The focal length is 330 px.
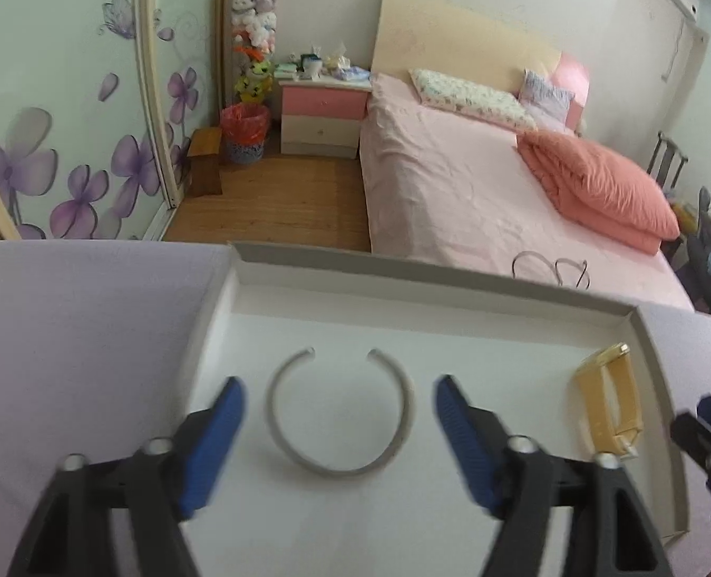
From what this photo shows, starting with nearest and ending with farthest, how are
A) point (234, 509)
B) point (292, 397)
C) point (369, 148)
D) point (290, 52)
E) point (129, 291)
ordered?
point (234, 509) < point (292, 397) < point (129, 291) < point (369, 148) < point (290, 52)

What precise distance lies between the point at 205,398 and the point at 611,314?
0.997ft

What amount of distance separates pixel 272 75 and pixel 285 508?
183.5cm

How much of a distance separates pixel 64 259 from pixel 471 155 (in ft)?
4.01

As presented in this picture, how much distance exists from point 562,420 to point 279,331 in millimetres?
188

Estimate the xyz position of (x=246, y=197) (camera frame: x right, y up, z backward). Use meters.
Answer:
(-0.500, 0.424, -1.399)

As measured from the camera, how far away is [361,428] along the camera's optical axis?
15.0 centimetres

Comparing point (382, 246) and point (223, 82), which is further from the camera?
point (223, 82)

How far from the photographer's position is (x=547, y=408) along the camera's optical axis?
17.0 cm

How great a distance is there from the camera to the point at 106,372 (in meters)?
0.14

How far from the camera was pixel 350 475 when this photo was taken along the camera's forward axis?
0.437 ft

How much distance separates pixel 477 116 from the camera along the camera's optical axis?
4.454 feet

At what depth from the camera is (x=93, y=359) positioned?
5.66 inches

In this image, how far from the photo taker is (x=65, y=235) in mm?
602

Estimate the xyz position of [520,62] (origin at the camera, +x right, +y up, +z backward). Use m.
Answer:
(1.029, 1.391, -1.434)

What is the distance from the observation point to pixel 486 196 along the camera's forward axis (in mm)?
912

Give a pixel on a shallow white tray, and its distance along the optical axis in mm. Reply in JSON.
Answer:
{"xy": [448, 284], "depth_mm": 196}

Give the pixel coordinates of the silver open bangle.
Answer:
[340, 463]
